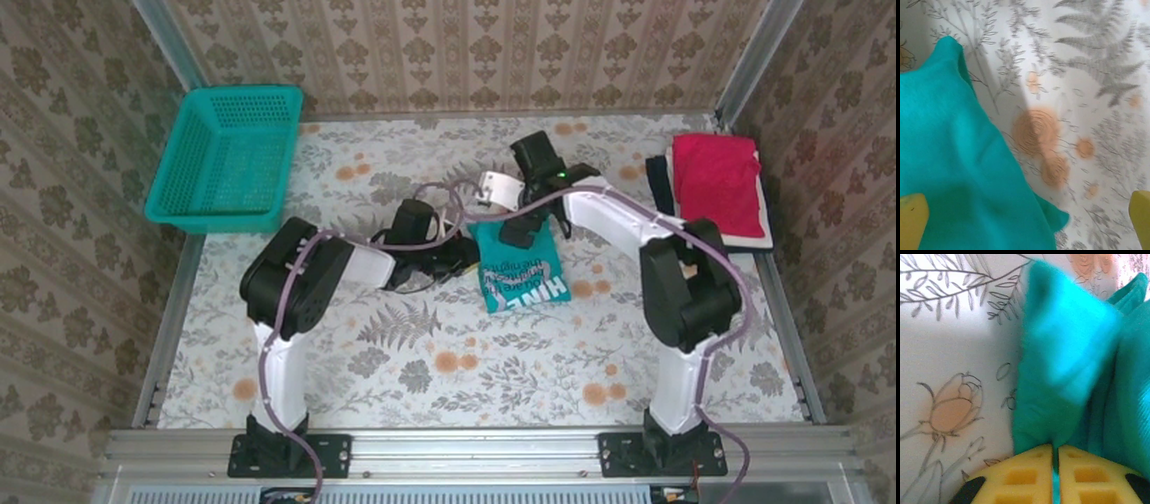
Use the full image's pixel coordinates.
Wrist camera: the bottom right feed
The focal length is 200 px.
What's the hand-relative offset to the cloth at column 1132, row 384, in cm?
Right by 2.4cm, then up by 4.2cm, then back by 1.2cm

